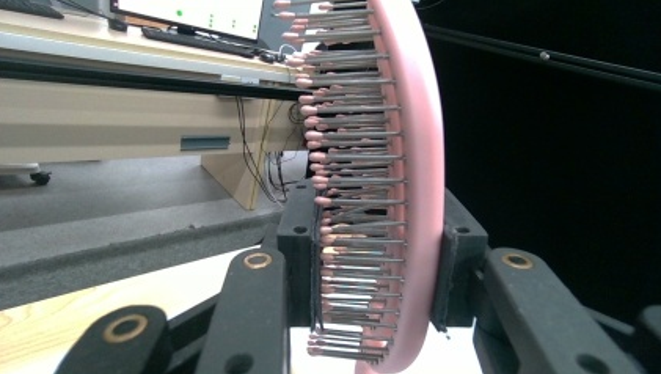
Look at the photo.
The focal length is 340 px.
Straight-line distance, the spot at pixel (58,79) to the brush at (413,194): ninety-eight centimetres.
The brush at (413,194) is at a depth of eight centimetres.
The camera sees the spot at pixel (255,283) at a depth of six centimetres.
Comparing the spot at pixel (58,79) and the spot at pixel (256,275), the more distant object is the spot at pixel (58,79).
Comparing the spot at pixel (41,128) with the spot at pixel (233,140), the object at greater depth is the spot at pixel (233,140).
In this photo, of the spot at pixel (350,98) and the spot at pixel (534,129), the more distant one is the spot at pixel (534,129).
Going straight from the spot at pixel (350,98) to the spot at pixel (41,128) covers one hundred thirty-six centimetres.
